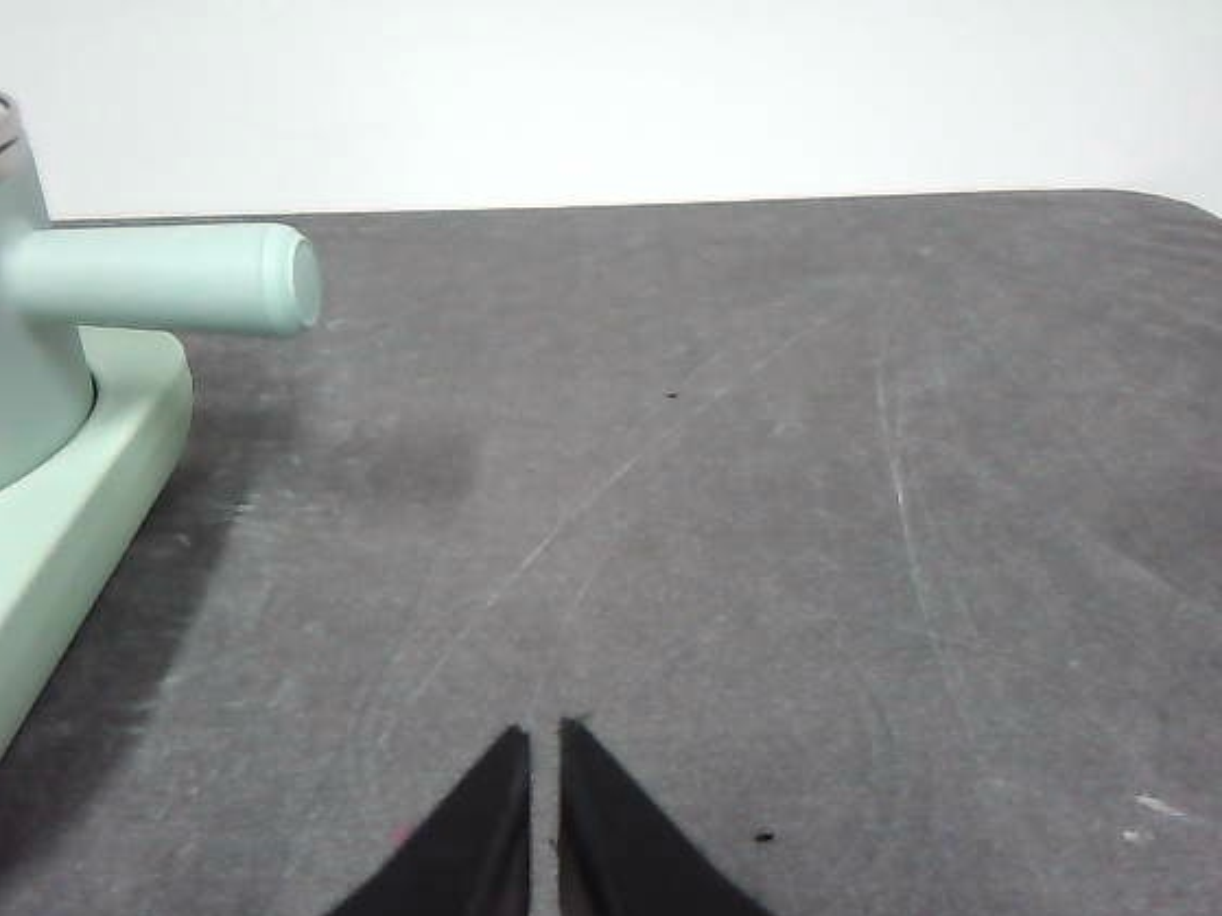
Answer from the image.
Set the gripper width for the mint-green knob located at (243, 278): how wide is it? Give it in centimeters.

2.8 centimeters

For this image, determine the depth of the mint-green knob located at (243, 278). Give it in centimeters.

26.2 centimeters

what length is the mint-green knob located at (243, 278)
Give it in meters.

0.084 meters

